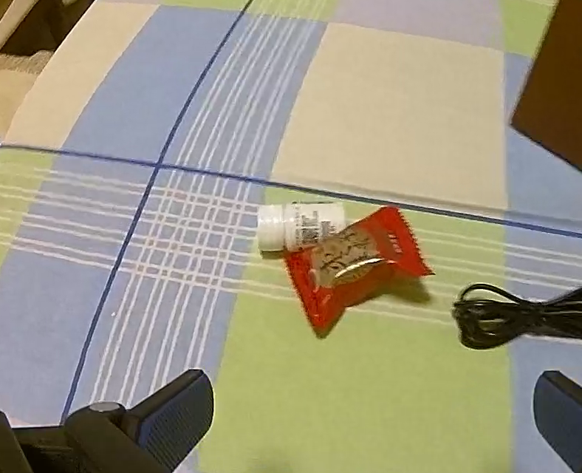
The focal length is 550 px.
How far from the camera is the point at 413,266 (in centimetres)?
26.8

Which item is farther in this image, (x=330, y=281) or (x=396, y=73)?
(x=396, y=73)

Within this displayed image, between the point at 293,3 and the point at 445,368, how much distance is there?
32.6 centimetres

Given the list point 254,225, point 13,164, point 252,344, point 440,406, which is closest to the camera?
point 440,406

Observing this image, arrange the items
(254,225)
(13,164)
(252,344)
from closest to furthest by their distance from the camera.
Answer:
(252,344), (254,225), (13,164)

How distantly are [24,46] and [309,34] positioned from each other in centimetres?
96.9

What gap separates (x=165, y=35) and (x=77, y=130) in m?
0.111

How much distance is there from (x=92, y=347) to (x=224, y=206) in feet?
0.365

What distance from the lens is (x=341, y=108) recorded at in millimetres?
368

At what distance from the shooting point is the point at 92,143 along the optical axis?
352mm

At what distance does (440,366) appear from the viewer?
10.46 inches

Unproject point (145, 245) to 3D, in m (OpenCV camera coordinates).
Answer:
(-0.084, 0.005, 0.308)

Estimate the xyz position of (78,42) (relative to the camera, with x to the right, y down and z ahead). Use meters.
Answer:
(-0.179, -0.157, 0.413)

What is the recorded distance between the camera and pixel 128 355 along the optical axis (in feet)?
0.885

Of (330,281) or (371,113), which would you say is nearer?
(330,281)

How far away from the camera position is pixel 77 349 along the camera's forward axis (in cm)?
27.2

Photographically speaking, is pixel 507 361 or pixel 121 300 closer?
pixel 507 361

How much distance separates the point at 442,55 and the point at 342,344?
251 millimetres

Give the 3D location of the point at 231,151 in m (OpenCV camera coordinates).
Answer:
(-0.038, -0.053, 0.345)

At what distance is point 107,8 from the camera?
439 millimetres

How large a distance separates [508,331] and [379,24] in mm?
274

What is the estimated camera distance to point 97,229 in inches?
12.38

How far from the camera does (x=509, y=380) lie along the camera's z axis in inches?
10.20
